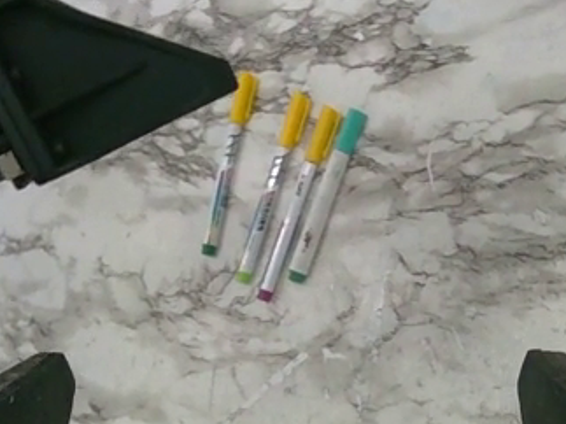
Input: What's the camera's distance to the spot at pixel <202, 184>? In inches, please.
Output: 23.3 in.
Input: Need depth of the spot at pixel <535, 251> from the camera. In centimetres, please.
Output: It's about 42.7 cm away.
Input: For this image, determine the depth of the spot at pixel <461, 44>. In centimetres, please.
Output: 49.2 cm or so.
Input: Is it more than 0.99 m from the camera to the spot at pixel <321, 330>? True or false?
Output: false
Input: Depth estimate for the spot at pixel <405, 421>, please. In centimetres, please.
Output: Looks like 44.4 cm.
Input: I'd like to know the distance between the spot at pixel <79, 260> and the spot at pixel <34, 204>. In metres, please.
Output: ~0.091 m
